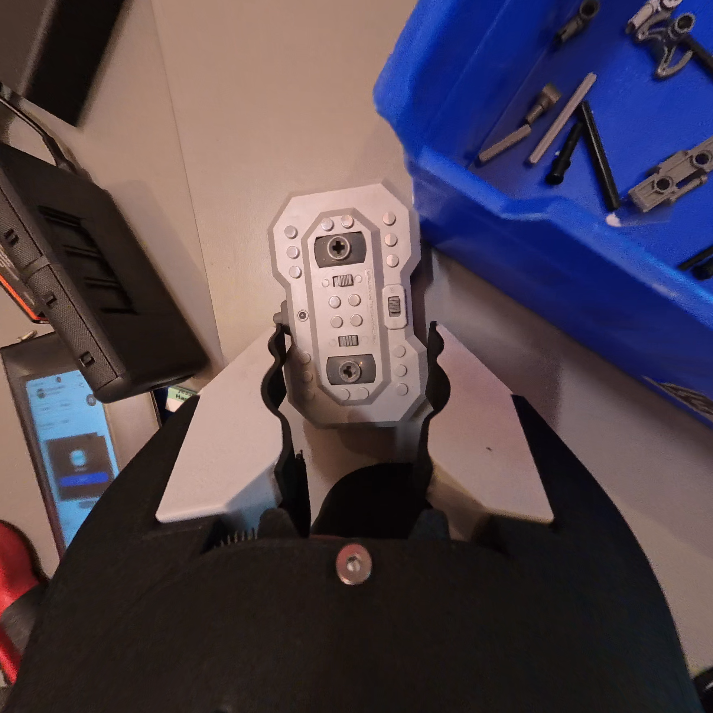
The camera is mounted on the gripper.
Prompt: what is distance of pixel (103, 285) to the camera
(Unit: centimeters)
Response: 15 centimeters from the camera.

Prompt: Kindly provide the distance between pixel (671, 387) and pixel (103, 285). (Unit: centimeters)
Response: I'd say 25 centimeters.

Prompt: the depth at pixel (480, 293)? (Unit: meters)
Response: 0.15 meters.

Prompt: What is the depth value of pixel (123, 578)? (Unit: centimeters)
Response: Around 5 centimeters.

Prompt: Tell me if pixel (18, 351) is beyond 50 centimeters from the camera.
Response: no

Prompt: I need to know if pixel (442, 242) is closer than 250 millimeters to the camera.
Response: yes

